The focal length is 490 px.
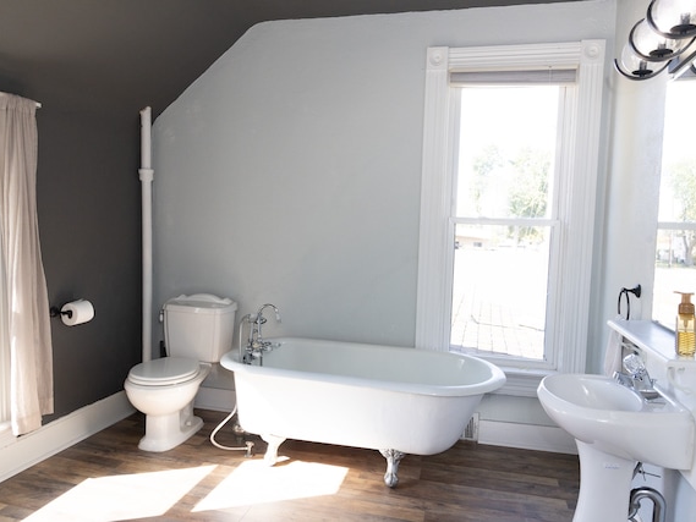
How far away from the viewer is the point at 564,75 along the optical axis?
2.85m

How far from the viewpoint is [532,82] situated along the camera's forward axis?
289cm

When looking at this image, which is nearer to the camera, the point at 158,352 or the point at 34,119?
the point at 34,119

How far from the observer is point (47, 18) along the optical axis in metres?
2.22

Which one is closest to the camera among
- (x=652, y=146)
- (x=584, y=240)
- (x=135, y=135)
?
(x=652, y=146)

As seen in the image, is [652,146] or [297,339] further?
[297,339]

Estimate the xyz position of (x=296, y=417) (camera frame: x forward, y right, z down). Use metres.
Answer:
(2.60, -0.27, 0.83)

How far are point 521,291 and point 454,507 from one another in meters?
1.37

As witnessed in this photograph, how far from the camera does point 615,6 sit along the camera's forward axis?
2.77 meters

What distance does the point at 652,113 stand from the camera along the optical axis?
219 cm

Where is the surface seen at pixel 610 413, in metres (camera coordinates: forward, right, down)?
(1.64, 0.89, 0.51)

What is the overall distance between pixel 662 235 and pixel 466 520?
5.00ft

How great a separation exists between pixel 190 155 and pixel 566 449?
3.13 metres

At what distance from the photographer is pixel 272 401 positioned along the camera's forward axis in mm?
2630

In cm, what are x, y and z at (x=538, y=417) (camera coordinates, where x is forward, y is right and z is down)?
(300, 117, 96)

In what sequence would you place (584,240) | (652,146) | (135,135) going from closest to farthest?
1. (652,146)
2. (584,240)
3. (135,135)

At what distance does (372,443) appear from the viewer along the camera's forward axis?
2.52 metres

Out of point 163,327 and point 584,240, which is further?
point 163,327

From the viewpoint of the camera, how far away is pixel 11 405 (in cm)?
250

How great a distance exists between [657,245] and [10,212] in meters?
2.99

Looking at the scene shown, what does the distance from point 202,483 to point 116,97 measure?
7.61 ft

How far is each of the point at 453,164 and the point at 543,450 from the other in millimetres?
1850

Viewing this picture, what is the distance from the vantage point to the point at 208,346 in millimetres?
3238
